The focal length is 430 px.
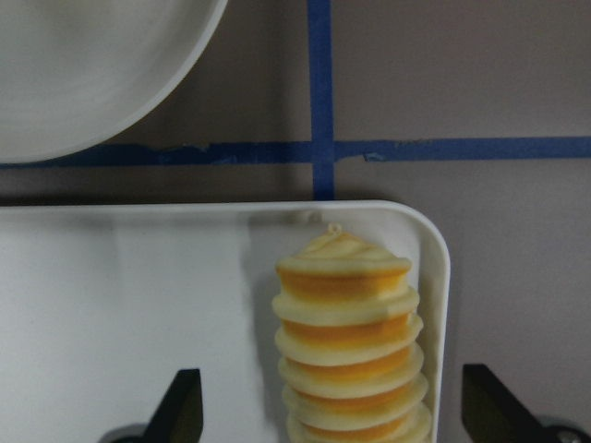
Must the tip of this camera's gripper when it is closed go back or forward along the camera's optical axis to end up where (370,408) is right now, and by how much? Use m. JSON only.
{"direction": "forward", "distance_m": 0.019}

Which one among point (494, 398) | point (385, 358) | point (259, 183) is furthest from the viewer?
point (259, 183)

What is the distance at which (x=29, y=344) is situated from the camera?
218 mm

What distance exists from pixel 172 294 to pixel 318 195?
0.285 feet

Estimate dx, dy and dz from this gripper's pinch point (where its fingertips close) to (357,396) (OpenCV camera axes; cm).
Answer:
(1.3, 1.3, 1.4)

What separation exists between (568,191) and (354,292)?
0.380 ft

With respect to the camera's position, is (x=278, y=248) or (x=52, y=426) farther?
(x=52, y=426)

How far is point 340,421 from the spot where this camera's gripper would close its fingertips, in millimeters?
34

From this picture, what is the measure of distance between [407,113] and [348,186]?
1.63 inches

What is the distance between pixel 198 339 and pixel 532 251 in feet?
0.559

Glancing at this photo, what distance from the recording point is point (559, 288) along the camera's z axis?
21.3 centimetres

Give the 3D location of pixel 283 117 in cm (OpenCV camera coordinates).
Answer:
(-0.6, -4.6, 19.1)

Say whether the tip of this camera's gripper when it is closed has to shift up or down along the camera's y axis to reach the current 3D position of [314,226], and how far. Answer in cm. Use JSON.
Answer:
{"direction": "up", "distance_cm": 5.5}

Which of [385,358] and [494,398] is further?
[385,358]

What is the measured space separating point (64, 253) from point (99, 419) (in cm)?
9.4

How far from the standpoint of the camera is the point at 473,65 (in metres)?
0.186

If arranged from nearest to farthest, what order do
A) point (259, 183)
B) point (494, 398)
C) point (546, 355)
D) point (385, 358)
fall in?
point (494, 398) < point (385, 358) < point (259, 183) < point (546, 355)

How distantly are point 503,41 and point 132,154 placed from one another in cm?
17.0

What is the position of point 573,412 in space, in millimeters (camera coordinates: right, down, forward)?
(150, 103, 231)

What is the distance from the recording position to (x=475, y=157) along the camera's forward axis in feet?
0.644

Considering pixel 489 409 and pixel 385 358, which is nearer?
pixel 489 409

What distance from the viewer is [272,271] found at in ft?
0.684

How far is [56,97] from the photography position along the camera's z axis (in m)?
0.183

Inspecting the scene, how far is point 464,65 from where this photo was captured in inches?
7.33

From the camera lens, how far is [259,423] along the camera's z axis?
0.756 ft

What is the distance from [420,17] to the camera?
0.181 metres

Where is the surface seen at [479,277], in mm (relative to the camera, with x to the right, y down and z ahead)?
(89, 27, 211)
